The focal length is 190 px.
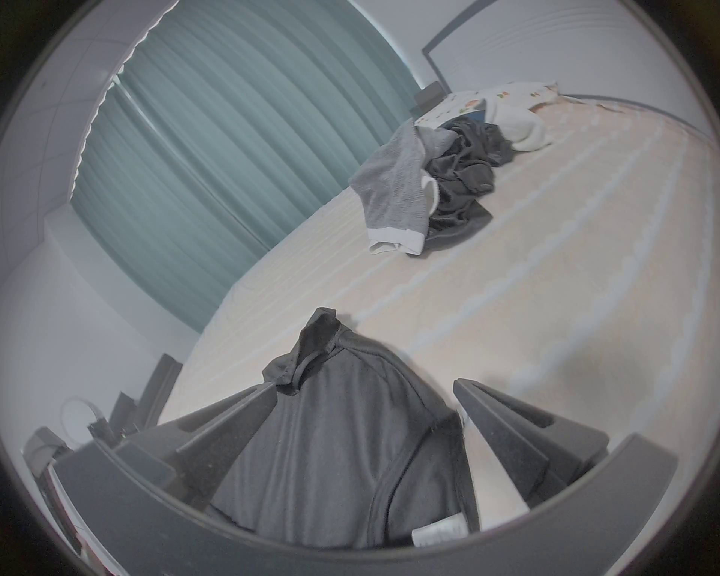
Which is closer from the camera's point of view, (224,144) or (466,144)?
(466,144)

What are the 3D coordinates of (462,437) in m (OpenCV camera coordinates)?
(0.069, 0.101, 0.101)

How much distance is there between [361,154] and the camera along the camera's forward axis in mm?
1261

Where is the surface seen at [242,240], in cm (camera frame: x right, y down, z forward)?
(-100.5, -40.9, 149.4)

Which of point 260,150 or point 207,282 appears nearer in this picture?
point 260,150

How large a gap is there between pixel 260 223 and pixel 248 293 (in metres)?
0.92

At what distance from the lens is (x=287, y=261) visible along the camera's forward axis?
68.4 cm

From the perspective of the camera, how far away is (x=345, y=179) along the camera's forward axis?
1349 mm

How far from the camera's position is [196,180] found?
1.13m

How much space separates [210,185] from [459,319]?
71.60 inches

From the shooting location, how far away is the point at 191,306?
1.80 meters

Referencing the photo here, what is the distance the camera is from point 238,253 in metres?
1.56

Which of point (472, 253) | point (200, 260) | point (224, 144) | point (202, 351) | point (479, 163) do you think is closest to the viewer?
point (472, 253)

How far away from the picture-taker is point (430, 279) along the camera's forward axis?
0.22 metres

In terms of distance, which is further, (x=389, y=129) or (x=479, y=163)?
(x=389, y=129)

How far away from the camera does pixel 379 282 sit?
0.27 m

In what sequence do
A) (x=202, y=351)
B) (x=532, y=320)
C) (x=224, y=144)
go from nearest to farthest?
(x=532, y=320) < (x=202, y=351) < (x=224, y=144)

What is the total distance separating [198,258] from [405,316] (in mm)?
2067

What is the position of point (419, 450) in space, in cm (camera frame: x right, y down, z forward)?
(4.2, 11.2, 10.7)

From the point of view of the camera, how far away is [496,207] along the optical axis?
0.22 metres

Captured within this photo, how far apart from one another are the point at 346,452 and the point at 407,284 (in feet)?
0.62

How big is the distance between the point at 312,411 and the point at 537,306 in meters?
0.23

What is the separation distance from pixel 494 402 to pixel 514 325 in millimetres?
97
